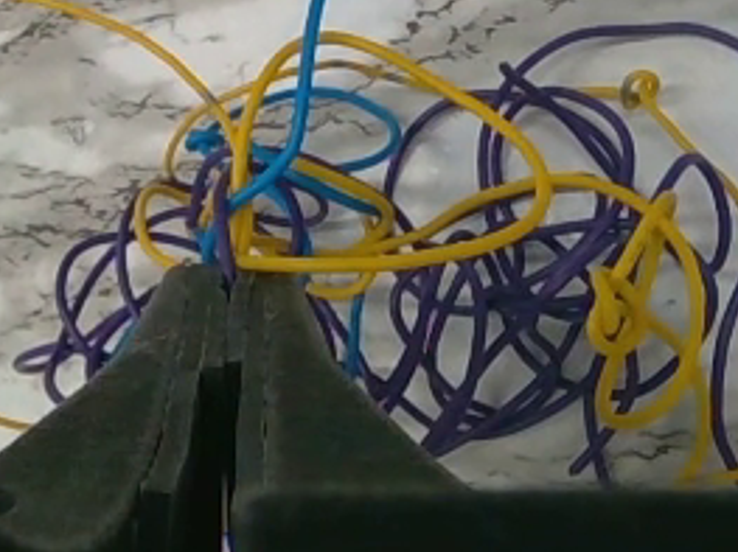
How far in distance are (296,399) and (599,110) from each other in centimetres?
11.8

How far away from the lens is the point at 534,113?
0.667 feet

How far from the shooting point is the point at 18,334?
0.249 meters

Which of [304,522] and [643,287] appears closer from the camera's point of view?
[304,522]

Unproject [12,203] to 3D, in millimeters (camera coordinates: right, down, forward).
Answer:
(-83, -17, 251)

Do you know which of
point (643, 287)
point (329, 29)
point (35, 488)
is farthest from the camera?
point (329, 29)

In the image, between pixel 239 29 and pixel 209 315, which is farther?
pixel 239 29

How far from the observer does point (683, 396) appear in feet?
0.629

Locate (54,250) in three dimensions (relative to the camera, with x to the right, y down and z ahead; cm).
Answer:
(-7.1, -0.6, 24.6)

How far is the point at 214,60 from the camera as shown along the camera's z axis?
0.231 metres

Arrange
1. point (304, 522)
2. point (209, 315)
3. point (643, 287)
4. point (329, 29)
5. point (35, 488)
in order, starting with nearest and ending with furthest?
point (304, 522) → point (35, 488) → point (209, 315) → point (643, 287) → point (329, 29)

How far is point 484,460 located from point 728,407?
4.3 centimetres

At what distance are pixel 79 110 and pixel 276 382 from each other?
162 millimetres

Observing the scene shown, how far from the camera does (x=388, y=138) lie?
0.704 ft

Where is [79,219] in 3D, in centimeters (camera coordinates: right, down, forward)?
(-6.5, -1.3, 24.3)

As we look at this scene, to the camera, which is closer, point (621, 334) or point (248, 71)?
point (621, 334)

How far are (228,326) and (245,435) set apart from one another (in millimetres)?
29

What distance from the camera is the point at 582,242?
7.51 inches

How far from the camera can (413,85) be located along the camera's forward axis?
21.2 cm

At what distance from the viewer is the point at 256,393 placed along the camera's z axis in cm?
9.8

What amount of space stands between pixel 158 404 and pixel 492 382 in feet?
0.376

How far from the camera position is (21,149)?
251 mm
